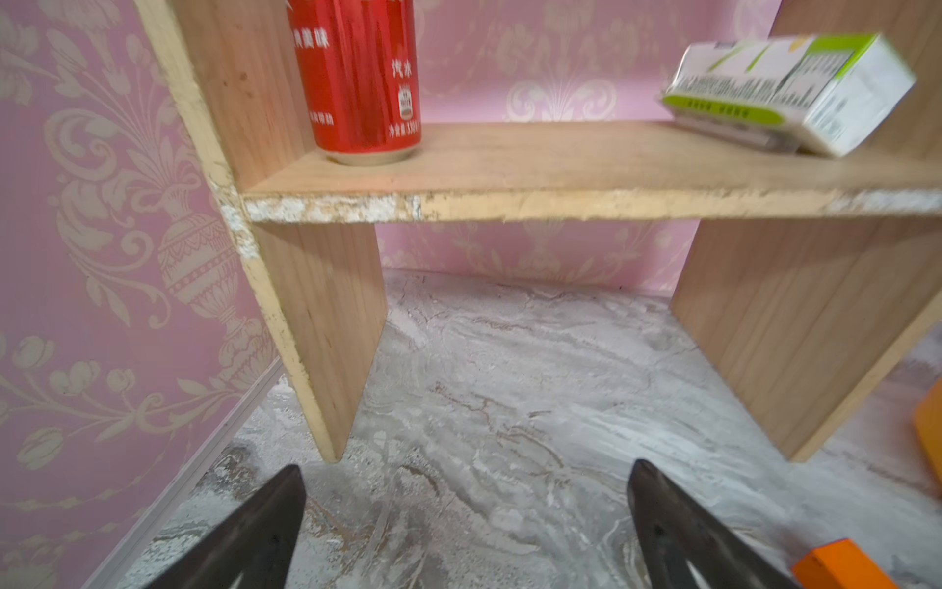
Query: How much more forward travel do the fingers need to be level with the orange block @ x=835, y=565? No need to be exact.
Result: 0.04 meters ahead.
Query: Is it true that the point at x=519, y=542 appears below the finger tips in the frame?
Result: Yes.
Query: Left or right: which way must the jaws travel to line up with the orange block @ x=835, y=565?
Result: Should be right.
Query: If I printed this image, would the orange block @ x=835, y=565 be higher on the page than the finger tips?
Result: No.
